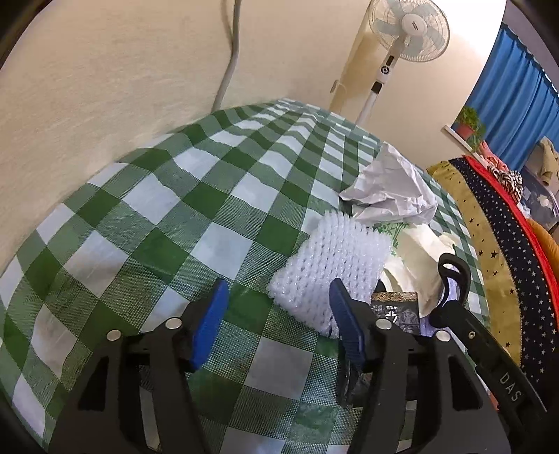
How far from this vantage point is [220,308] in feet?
0.311

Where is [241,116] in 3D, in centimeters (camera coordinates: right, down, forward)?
(-5.1, -15.0, 25.7)

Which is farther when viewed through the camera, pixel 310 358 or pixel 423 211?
pixel 423 211

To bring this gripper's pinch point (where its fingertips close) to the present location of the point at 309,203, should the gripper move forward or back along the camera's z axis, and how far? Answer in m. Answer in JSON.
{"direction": "forward", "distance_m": 0.063}

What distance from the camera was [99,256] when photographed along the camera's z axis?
0.283 ft

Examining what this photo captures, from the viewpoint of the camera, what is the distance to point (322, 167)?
25.0cm

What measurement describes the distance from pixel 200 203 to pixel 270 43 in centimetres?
28.0

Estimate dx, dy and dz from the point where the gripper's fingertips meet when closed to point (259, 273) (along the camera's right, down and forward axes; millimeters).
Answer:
(-12, -7, 0)

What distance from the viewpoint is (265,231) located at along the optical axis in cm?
15.1

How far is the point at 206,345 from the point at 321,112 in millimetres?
458

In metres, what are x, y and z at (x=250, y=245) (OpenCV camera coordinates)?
(-0.019, 0.011, 0.140)

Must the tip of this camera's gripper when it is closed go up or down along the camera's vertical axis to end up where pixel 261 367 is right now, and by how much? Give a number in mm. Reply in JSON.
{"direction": "down", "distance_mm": 38}

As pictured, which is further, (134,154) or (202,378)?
(134,154)

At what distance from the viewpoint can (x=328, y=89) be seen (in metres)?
0.872

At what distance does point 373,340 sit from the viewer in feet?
0.218

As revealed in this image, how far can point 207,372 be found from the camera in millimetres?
85

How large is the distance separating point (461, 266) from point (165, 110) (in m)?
0.289

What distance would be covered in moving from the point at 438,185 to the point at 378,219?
1.129 feet

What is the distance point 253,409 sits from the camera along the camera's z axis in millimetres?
80

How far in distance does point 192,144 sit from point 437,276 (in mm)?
251

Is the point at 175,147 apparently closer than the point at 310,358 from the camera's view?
No

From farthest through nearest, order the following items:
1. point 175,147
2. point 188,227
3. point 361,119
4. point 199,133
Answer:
point 361,119 > point 199,133 > point 175,147 > point 188,227

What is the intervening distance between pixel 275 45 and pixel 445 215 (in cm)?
41.0

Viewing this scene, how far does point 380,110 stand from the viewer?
3.639 feet

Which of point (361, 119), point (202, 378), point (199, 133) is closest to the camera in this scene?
point (202, 378)

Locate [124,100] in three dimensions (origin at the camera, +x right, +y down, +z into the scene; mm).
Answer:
(-121, -100, 112)

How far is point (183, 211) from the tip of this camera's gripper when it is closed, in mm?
79
